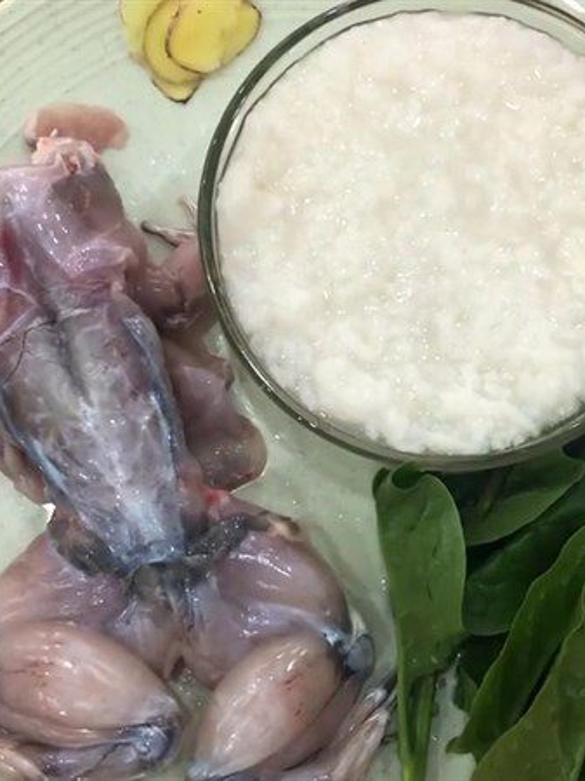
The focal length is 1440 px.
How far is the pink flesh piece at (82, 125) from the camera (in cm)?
40.2
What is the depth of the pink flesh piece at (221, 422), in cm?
40.2
